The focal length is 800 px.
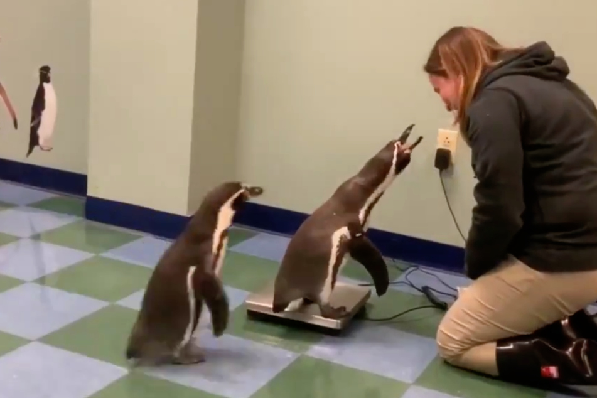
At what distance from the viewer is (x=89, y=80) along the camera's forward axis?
10.8ft

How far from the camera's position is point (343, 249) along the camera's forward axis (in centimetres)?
228

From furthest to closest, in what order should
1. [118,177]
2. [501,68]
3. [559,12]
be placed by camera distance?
[118,177] > [559,12] > [501,68]

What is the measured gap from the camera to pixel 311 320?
2342 millimetres

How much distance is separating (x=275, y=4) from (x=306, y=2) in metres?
0.13

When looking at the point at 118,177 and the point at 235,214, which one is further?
the point at 118,177

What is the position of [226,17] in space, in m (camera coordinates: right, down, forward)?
(-0.28, -0.69, 3.05)

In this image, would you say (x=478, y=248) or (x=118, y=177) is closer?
(x=478, y=248)

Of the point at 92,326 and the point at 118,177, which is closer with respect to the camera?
the point at 92,326

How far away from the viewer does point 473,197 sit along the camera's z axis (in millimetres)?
2891

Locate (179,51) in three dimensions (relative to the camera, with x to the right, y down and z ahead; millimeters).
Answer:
(-440, -545, 2947)

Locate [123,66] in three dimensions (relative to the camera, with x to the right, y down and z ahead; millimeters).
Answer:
(-671, -508, 3059)

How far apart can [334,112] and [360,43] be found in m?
0.28

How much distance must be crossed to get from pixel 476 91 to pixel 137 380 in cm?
113

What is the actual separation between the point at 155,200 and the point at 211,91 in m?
0.48

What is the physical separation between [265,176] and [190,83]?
0.52 metres

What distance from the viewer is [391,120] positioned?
117 inches

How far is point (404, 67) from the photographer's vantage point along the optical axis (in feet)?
9.57

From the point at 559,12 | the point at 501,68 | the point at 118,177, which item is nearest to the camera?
the point at 501,68

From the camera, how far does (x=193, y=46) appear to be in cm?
292

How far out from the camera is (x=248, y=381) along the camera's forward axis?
80.0 inches

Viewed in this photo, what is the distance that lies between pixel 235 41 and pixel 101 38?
517mm

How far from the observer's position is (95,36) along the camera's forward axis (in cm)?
309
